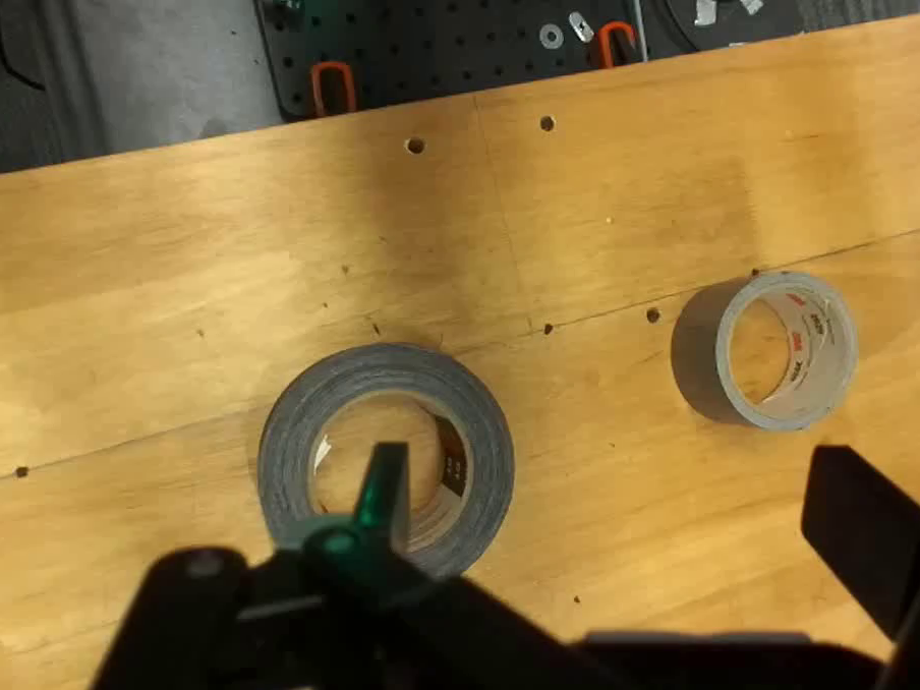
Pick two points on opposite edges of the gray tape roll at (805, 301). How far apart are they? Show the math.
Physical span ≈ 10.6 cm
Edge pixels: (672, 351), (857, 351)
Span in the image = 857 - 672 = 185 px
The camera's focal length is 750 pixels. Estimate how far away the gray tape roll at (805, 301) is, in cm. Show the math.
Depth = focal length * physical span / span in the image = 750 * 10.6 / 185 = 43.0 cm
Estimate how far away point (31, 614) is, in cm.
36.9
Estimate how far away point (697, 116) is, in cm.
46.6
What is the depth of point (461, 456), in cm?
38.9
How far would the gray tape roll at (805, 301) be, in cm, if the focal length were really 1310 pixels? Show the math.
Depth = focal length * physical span / span in the image = 1310 * 10.6 / 185 = 75.1 cm
